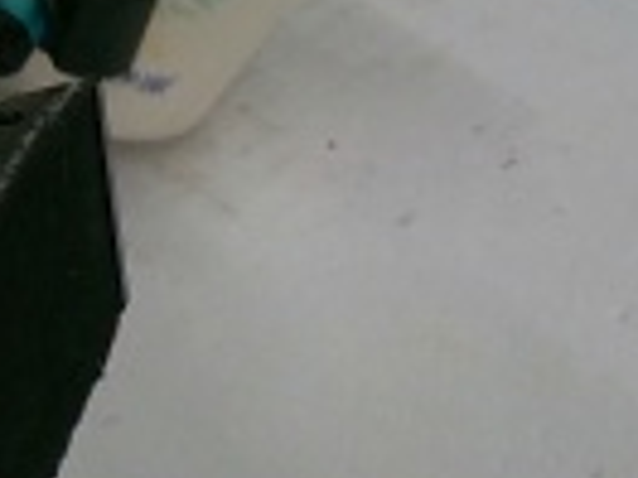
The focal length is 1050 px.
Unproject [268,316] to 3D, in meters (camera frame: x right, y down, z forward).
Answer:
(-0.010, 0.016, 0.229)

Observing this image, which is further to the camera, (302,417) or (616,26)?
(616,26)

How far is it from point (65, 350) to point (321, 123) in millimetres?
182

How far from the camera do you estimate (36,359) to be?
9.1 centimetres

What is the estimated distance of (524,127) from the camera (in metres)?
0.27

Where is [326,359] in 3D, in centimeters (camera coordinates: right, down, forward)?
(0.2, 2.5, 22.0)

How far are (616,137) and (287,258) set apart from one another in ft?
0.30

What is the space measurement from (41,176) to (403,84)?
0.652 feet

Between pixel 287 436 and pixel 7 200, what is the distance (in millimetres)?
129

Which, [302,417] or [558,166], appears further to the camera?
[558,166]

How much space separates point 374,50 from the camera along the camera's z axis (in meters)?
0.29

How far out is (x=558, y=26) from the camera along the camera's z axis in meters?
0.30

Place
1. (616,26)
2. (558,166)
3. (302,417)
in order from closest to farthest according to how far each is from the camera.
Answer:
1. (302,417)
2. (558,166)
3. (616,26)

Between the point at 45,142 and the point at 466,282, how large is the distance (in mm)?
150

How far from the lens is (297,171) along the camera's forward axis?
26.1 centimetres

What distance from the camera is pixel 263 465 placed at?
0.666 ft

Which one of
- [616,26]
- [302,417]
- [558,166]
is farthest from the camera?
[616,26]

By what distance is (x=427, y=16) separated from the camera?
1.003 ft

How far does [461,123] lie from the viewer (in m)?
0.27

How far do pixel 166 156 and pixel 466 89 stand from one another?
8.2 cm

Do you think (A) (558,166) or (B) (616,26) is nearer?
(A) (558,166)

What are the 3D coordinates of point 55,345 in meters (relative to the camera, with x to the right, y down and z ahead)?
(-0.023, 0.009, 0.095)

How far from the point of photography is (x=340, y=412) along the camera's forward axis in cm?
21.1
